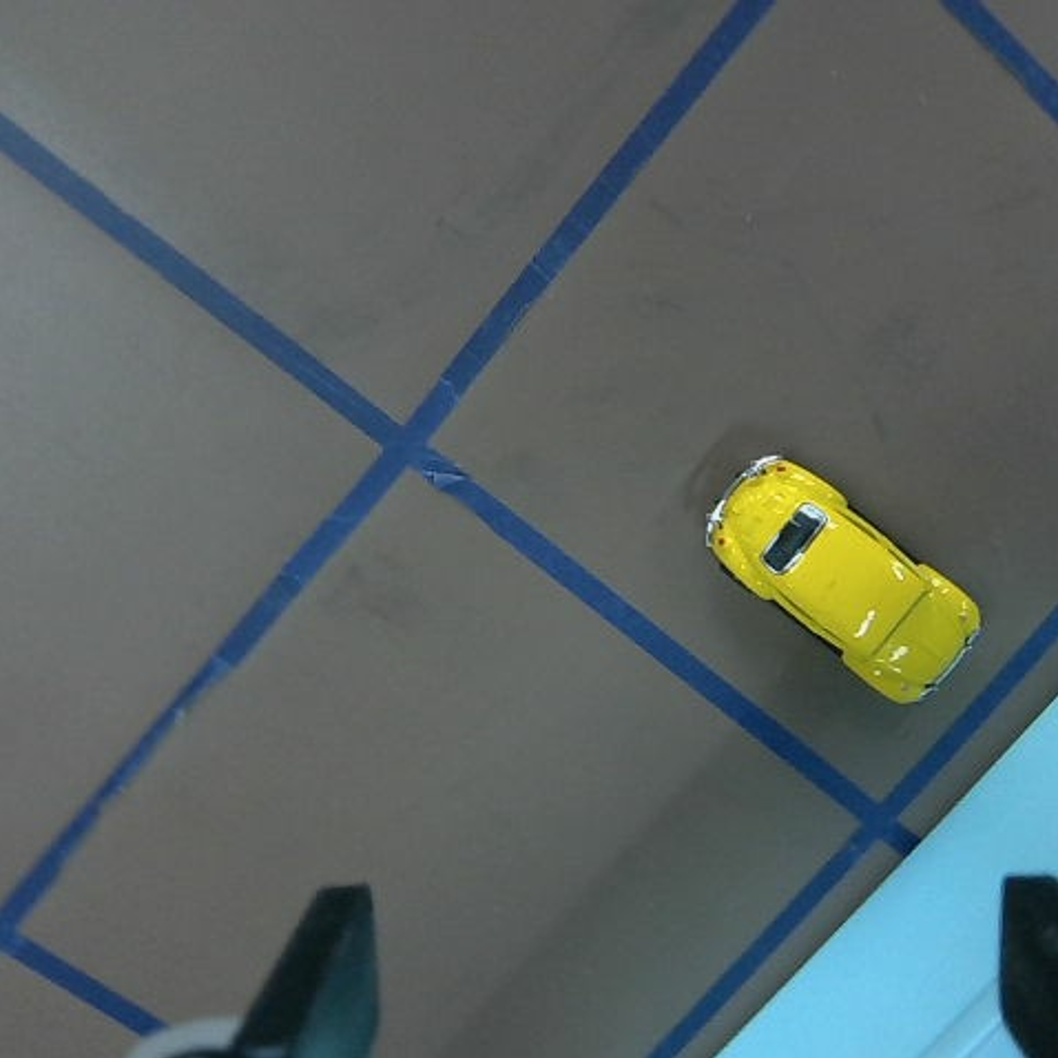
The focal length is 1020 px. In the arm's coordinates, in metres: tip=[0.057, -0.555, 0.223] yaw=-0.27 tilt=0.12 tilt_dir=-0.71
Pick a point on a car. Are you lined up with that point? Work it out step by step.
Car: pixel (789, 536)
Spot straight below the gripper: (572, 603)
Offset right in the image ≈ 0.072 m
Offset up in the image ≈ 0.027 m
Image right, in the arm's axes = (cos(yaw), sin(yaw)) = (cos(-0.27), sin(-0.27)) = (0.964, -0.267)
Image up, in the arm's axes = (-sin(yaw), cos(yaw)) = (0.267, 0.964)
Move = offset right × image right + offset up × image up = 0.072 × (0.964, -0.267) + 0.027 × (0.267, 0.964) = (0.077, 0.007) m
New position = tip + move = (0.057, -0.555) + (0.077, 0.007) = (0.134, -0.548) m
Distance to move = √(0.077² + 0.007²) = 0.077 m
Lined up (within 0.02 m)? 0.077 ≥ 0.02, so no
